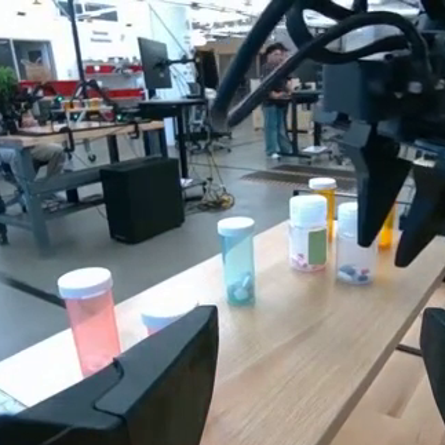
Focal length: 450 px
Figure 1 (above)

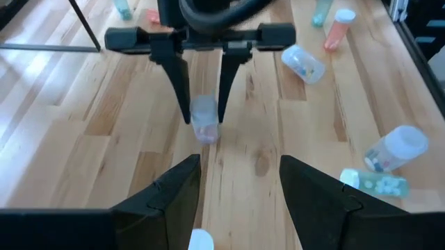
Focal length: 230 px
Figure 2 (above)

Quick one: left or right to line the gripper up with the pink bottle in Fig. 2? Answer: right
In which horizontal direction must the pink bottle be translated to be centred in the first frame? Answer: right
